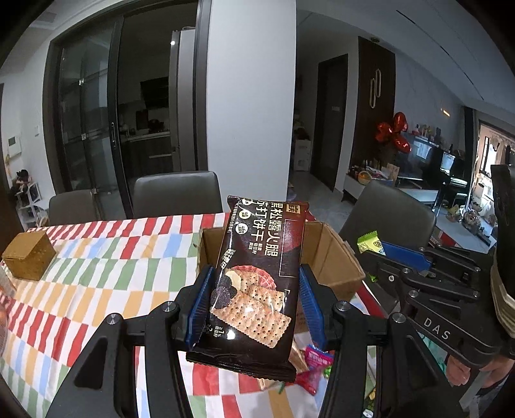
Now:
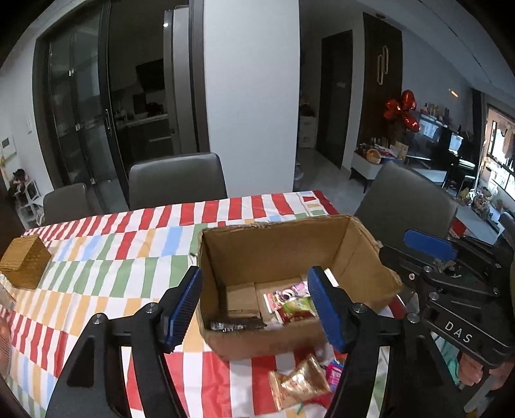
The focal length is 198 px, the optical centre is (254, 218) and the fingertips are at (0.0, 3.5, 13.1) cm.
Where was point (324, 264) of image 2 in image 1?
[308, 263]
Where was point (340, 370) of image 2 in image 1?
[317, 354]
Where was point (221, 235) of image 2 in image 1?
[218, 235]
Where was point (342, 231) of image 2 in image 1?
[318, 235]
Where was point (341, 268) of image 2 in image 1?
[319, 267]
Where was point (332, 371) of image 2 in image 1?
[309, 354]
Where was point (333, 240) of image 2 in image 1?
[312, 243]
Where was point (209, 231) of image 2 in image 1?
[208, 231]
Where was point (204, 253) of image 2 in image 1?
[203, 251]
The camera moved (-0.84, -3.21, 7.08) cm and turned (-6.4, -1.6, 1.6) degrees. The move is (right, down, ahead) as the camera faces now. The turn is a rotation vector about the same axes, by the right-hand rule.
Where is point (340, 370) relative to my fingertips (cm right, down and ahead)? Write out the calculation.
Same point in image 1: (317, 354)
Lens distortion: too large to triangulate
Depth ≈ 19.9 cm
Right of the camera ≈ 12.2 cm
Down from the camera ≈ 21.6 cm
From the fingertips = (right, down, depth) - fingertips = (12.2, 21.6, 19.9) - (0.0, 3.5, 13.1) = (12.2, 18.1, 6.8) cm
If I closed now, would that point be between the fingertips? no
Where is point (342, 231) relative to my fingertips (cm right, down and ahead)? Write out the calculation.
Same point in image 1: (318, 235)
Lens distortion: too large to triangulate
Depth ≈ 30.1 cm
Right of the camera ≈ 14.3 cm
Down from the camera ≈ 2.1 cm
From the fingertips = (right, down, depth) - fingertips = (14.3, 2.1, 30.1) - (0.0, 3.5, 13.1) = (14.3, -1.4, 17.0) cm
If I closed now, would that point be between the fingertips? no
